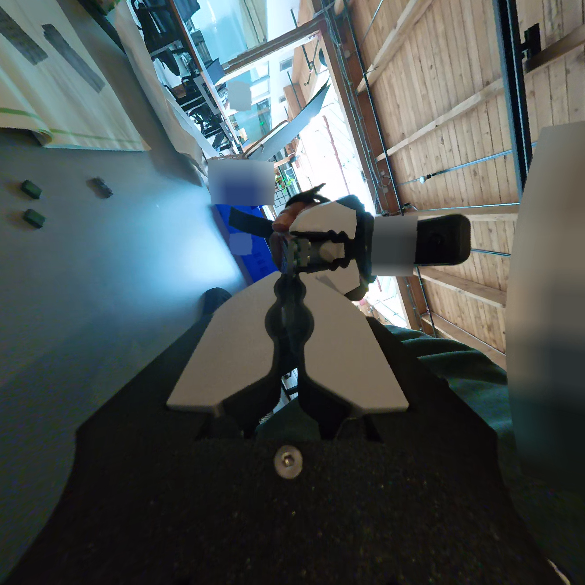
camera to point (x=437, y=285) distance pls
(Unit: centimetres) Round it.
Approximately 497 centimetres.
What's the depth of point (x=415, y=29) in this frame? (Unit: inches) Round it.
Looks like 125 inches.
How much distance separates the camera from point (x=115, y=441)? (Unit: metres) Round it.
0.06 metres.
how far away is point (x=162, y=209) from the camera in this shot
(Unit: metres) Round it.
It's 0.31 metres away.
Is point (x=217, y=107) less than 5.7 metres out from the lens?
yep
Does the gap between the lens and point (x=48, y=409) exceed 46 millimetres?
yep
